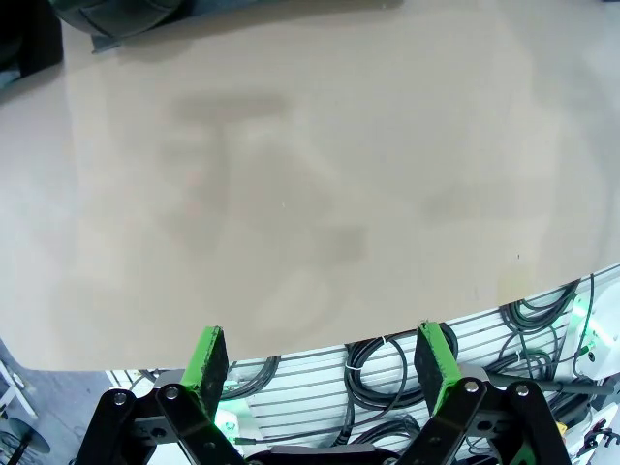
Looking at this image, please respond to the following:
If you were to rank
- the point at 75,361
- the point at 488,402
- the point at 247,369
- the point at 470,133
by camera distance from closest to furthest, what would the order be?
the point at 488,402
the point at 470,133
the point at 75,361
the point at 247,369

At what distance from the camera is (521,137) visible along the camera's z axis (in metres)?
0.255

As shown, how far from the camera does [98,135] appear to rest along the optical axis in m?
0.236

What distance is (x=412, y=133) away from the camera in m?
0.252

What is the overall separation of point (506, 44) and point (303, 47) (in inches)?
6.65

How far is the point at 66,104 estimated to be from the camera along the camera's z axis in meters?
0.225

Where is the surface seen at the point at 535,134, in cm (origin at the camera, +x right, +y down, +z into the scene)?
(19.8, -8.9, 25.4)

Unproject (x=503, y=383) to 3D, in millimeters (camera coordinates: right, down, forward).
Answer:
(337, 258, 507)

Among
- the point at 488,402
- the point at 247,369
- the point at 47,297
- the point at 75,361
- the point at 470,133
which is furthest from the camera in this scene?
the point at 247,369

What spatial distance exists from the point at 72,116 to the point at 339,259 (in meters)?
0.254

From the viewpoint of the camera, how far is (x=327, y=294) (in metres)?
0.294

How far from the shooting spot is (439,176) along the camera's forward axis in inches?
10.40

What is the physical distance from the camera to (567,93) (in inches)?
9.50

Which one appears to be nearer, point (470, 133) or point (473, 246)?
point (470, 133)

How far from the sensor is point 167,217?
0.263m

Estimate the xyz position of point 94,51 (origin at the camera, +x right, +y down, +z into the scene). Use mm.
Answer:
(-170, -145, 212)

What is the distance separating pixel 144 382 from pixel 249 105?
46.1 cm

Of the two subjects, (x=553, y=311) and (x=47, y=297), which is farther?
(x=553, y=311)

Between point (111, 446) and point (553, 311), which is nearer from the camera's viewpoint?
point (111, 446)

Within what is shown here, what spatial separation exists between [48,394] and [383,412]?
1.962 meters

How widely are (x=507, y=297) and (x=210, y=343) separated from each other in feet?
0.982

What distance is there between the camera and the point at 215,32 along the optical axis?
218mm

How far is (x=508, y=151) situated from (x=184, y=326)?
324mm
